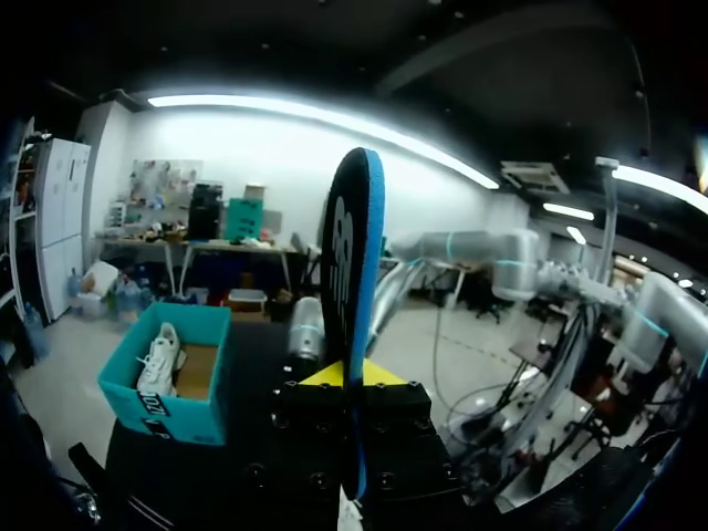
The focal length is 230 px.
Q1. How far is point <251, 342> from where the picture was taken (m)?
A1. Roughly 0.76 metres.

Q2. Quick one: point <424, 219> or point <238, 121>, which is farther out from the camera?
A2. Point <424, 219>.

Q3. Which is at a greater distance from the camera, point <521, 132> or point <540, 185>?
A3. Point <540, 185>.

